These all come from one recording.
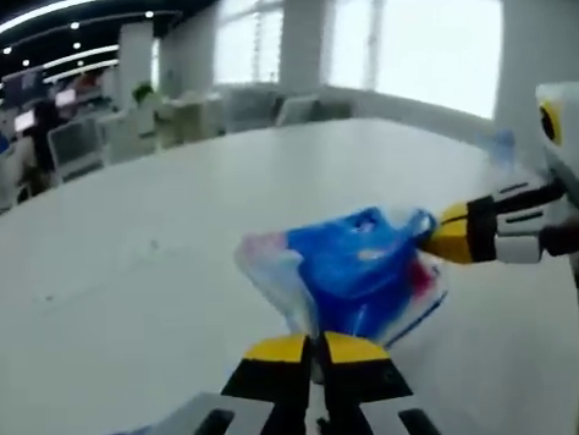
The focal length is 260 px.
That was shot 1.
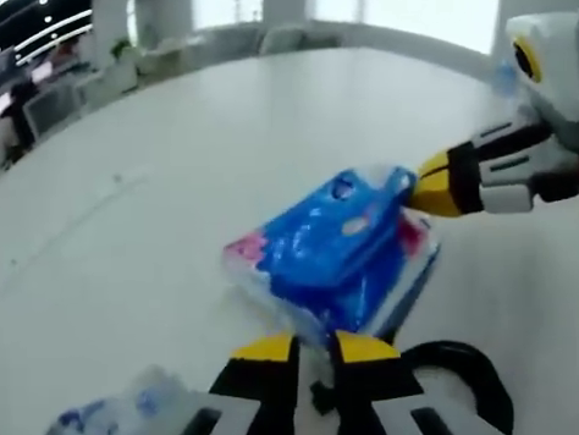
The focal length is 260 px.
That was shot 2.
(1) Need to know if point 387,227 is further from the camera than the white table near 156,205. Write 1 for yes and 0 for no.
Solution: 0
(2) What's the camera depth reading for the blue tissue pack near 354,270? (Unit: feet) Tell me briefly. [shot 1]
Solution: It's roughly 0.5ft from the lens.
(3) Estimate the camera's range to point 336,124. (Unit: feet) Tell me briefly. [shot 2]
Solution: Close to 1.2ft.
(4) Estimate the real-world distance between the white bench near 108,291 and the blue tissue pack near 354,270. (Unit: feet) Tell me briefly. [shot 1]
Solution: Best guess: 1.0ft.
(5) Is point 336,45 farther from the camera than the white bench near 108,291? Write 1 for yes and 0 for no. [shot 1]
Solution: 1
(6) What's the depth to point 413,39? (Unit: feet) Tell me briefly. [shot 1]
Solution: About 5.4ft from the camera.
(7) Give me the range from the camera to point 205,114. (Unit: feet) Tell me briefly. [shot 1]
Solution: 9.0ft from the camera.
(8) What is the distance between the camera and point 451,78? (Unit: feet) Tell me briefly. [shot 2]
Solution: Point 451,78 sits about 2.8ft away.
